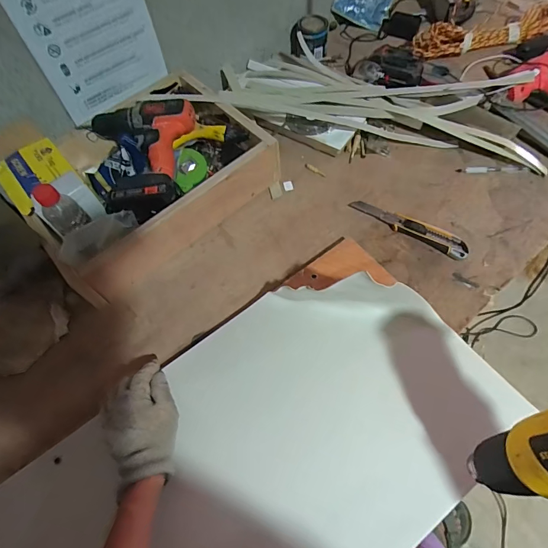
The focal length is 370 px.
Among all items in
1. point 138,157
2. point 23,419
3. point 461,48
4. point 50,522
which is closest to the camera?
point 50,522

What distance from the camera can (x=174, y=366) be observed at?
1.765 feet

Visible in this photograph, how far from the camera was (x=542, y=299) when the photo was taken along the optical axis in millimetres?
1309

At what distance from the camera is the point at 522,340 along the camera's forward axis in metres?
1.31

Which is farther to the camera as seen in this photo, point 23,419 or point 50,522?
point 23,419

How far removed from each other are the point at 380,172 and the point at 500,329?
0.95 m

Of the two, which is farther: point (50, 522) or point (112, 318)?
point (112, 318)

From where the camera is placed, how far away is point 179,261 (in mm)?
647

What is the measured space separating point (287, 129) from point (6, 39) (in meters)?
0.47

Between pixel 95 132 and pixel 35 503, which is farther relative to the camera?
pixel 95 132

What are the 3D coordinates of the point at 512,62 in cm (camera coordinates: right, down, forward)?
(51.5, -45.7, 80.0)

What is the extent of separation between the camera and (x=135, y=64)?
2.186ft

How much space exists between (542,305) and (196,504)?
1.36 metres

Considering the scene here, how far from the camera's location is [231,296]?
0.62 metres

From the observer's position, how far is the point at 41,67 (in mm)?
589

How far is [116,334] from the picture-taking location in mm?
595

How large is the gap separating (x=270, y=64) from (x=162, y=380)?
71.1 cm

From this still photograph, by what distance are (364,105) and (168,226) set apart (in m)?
0.47

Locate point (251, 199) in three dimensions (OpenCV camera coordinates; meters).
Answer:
(-0.043, -0.139, 0.696)

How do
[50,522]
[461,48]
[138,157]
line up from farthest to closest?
[461,48], [138,157], [50,522]

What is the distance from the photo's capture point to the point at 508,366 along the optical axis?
1319mm

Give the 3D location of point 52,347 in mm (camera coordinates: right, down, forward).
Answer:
(-352, 117, 590)

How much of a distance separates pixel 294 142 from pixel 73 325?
0.52m
